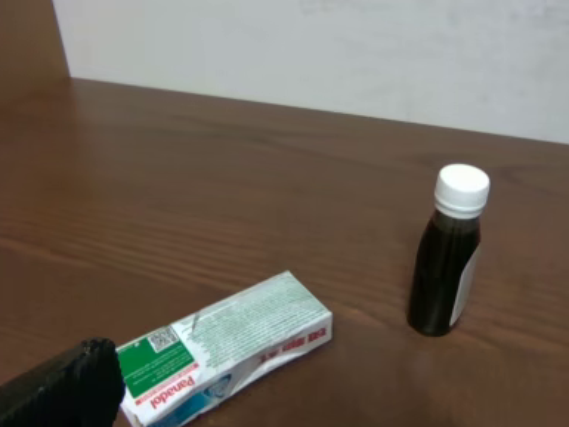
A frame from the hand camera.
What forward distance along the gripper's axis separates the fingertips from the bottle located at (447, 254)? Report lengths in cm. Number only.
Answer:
17.0
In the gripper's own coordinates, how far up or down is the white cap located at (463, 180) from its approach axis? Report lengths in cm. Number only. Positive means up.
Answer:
-4.3
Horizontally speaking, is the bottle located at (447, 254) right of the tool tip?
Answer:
yes
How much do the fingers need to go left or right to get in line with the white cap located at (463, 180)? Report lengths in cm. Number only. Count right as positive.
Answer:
7.1
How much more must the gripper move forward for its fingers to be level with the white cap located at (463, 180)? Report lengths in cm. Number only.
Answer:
17.5
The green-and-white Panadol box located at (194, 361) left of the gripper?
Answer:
yes
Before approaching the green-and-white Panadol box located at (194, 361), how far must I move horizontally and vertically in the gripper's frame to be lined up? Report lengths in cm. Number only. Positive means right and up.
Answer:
[-7.6, -12.2]
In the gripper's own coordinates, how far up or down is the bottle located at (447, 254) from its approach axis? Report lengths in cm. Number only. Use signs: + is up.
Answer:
-8.9
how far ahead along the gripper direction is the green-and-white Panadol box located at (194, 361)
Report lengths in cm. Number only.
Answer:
11.8
